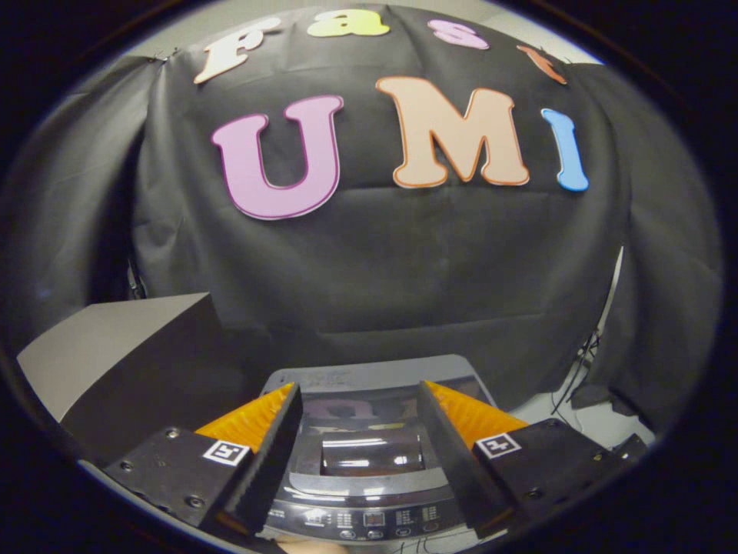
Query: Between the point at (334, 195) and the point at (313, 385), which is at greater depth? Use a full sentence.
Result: For the point at (334, 195) versus the point at (313, 385), the deeper object is the point at (334, 195).
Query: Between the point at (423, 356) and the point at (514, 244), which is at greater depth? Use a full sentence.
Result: For the point at (423, 356) versus the point at (514, 244), the deeper object is the point at (423, 356).
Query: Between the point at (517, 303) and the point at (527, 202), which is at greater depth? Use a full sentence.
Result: For the point at (517, 303) versus the point at (527, 202), the deeper object is the point at (517, 303).
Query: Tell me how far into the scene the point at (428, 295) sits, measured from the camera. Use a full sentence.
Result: Seen from the camera, the point at (428, 295) lies at a depth of 557 millimetres.
